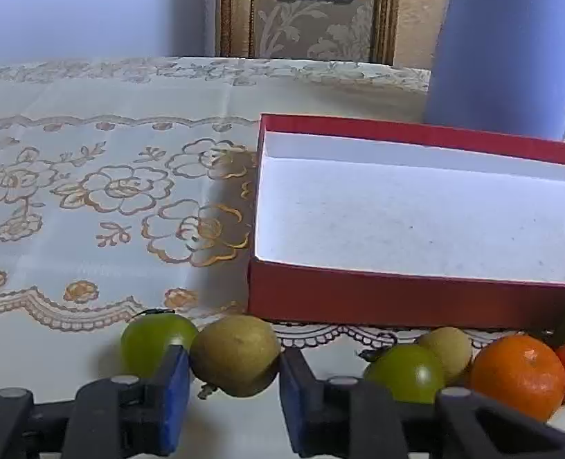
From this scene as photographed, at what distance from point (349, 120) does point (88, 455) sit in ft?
1.130

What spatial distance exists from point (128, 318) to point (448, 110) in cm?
36.0

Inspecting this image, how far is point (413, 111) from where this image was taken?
52.4cm

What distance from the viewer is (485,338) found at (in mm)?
241

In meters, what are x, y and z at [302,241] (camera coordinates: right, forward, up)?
(0.012, 0.299, -0.007)

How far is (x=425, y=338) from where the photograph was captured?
213 mm

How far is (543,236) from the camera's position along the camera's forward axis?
1.075ft

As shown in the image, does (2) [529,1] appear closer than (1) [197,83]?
Yes

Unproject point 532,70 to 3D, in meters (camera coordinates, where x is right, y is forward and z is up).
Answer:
(0.228, 0.413, 0.142)

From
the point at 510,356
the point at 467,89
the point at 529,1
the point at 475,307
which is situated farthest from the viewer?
the point at 467,89

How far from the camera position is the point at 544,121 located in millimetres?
436

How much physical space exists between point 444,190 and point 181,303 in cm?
21.6

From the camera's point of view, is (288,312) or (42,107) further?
(42,107)

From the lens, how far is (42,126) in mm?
433

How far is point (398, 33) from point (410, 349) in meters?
1.101

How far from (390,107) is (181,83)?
0.232 metres

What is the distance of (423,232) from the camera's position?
31.7 centimetres

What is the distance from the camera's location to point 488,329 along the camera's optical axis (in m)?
0.246

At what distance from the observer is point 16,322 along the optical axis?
22.3cm

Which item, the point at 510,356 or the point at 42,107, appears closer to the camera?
the point at 510,356

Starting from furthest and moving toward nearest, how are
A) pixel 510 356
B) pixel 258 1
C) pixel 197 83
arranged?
pixel 258 1 → pixel 197 83 → pixel 510 356

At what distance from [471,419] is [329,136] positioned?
31.8cm

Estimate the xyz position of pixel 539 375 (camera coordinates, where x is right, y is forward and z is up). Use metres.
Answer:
(0.105, 0.184, -0.058)
